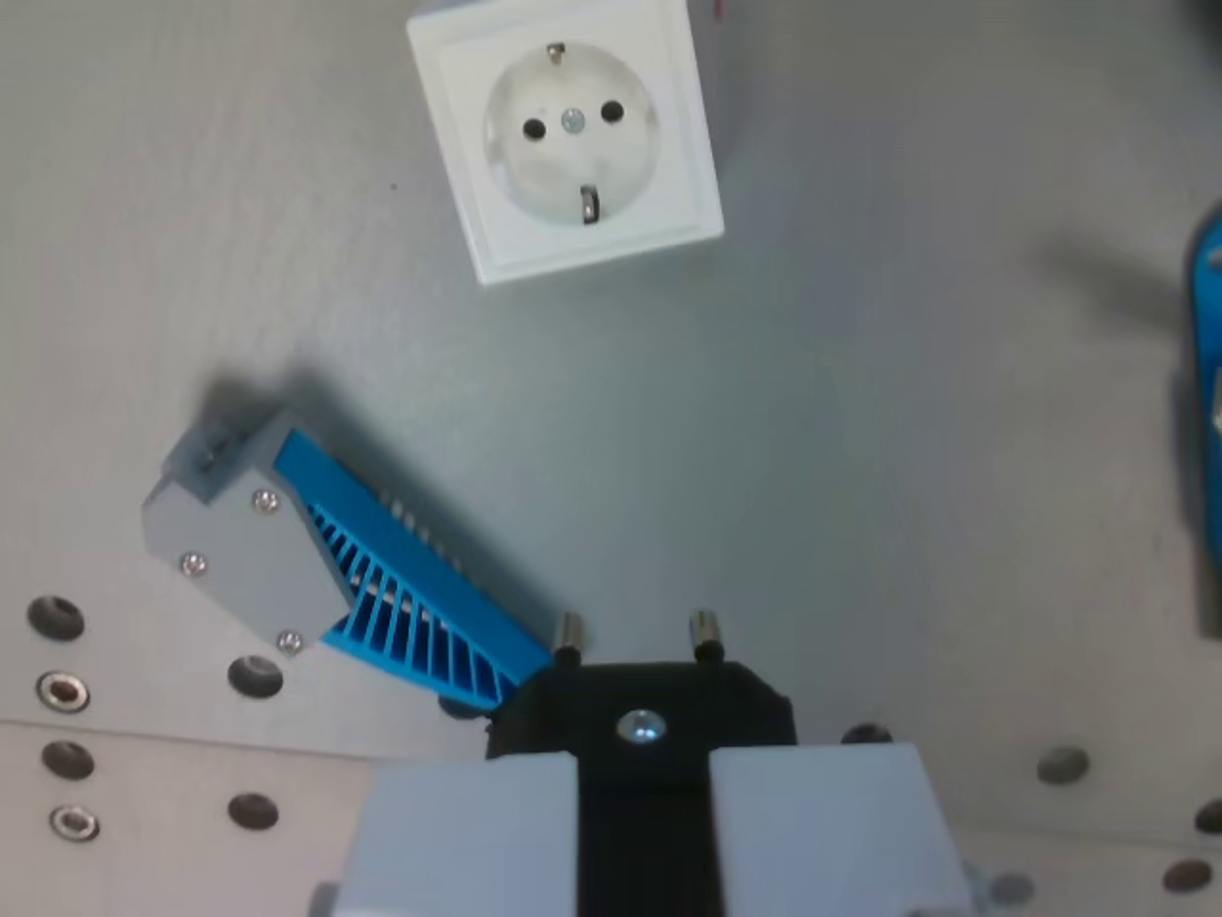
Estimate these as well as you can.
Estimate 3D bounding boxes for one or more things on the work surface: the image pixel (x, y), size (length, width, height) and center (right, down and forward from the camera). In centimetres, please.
- blue plastic part: [413, 616], [10.5, 3.4, 3.4], [-6.6, 3.8, 35.1] cm

